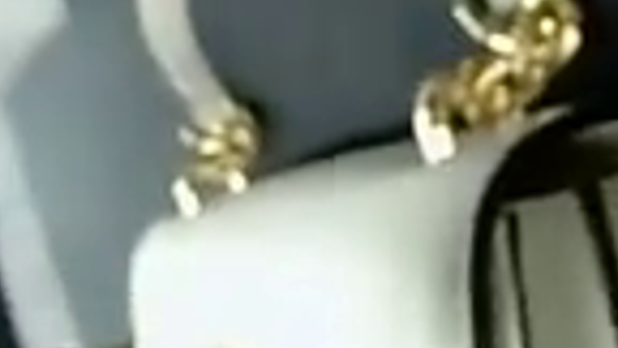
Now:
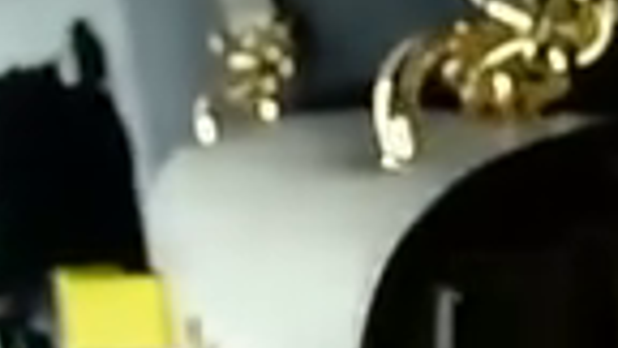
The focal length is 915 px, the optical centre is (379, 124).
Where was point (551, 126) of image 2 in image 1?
[541, 118]
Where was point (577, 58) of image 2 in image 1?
[549, 71]
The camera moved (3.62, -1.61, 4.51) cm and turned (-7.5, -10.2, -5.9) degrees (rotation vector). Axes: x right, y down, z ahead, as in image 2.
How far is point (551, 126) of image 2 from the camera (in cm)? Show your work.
Same point in image 1: (541, 118)
Lens distortion: small
Without the rotation = (541, 118) rotated by (7.5, 10.2, 5.9) degrees = (725, 21)
Disparity in x = 725 − 551 = 174 px
Pixels from centre = 725 − 379 = 346 px
Depth = (focal length × move right − pixels from centre × move ahead) / disparity = (915 × 3.62 − 346 × 4.51) / 174 = (3312.3 − 1560.46) / 174 = 1751.84 / 174 = 10.1 cm
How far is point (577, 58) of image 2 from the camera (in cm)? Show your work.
Same point in image 1: (549, 71)
Lens distortion: small
Without the rotation = (549, 71) rotated by (7.5, 10.2, 5.9) degrees = (741, -29)
Disparity in x = 741 − 577 = 164 px
Pixels from centre = 741 − 379 = 362 px
Depth = (focal length × move right − pixels from centre × move ahead) / disparity = (915 × 3.62 − 362 × 4.51) / 164 = (3312.3 − 1632.62) / 164 = 1679.68 / 164 = 10.2 cm
